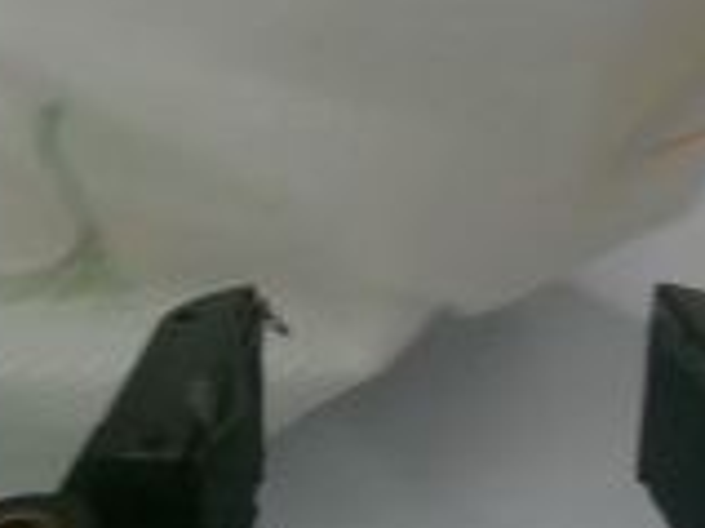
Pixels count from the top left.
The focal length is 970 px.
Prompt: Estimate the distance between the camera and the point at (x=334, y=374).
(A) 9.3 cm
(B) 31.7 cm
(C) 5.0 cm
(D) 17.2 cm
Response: D

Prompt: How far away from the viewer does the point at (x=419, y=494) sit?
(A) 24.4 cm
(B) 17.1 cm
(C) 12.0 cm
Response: B

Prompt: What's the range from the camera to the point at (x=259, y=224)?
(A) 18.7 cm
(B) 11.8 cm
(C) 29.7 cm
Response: A

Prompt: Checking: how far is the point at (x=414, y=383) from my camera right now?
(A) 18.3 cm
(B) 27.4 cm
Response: A

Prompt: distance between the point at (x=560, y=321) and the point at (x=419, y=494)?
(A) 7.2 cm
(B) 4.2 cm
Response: B

